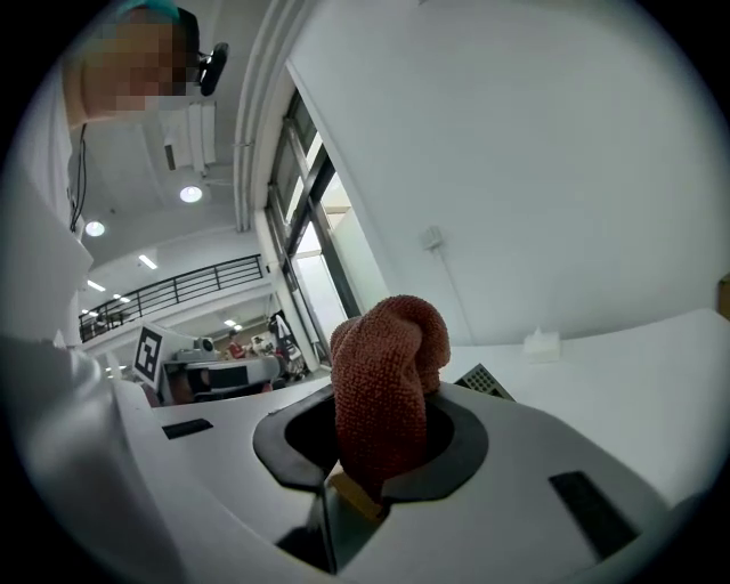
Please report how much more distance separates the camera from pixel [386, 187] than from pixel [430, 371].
around 0.74 m
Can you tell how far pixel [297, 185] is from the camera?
around 2.50 m
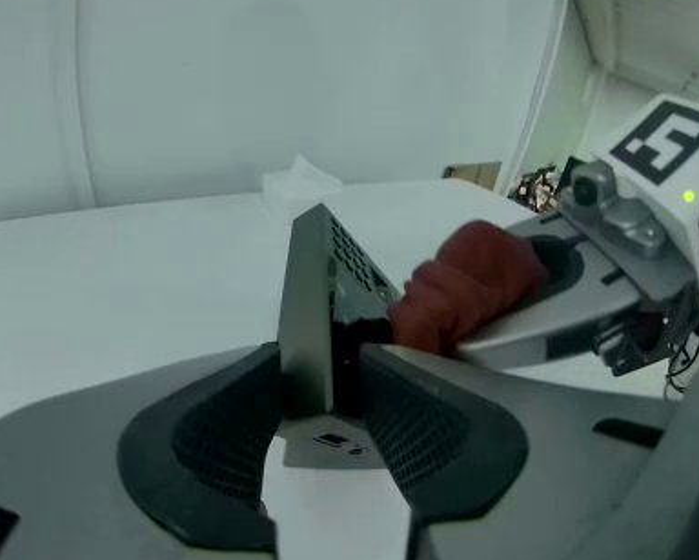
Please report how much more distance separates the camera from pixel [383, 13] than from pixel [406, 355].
around 0.31 m
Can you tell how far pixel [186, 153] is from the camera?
around 0.38 m
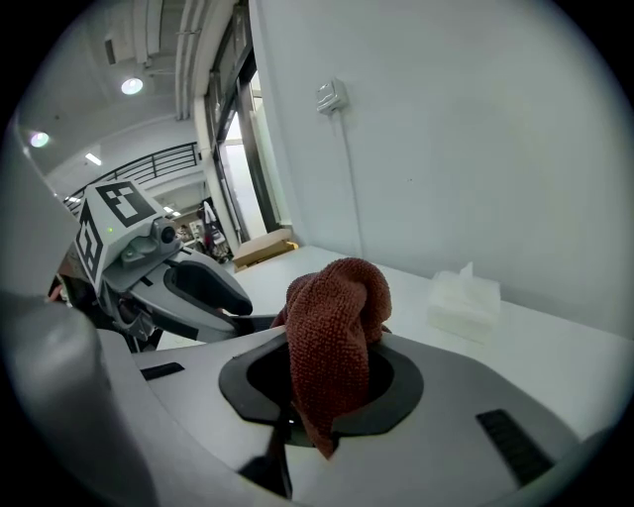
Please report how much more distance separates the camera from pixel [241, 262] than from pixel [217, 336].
around 0.54 m
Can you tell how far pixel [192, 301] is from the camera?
around 0.10 m
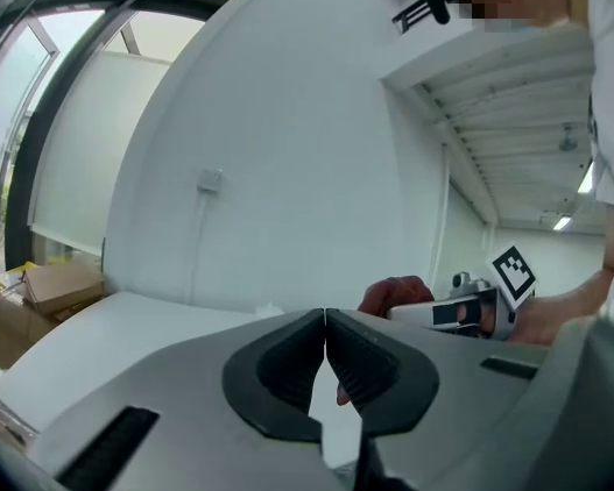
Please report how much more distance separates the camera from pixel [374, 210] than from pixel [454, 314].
around 0.90 m
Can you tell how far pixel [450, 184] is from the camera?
around 1.95 m
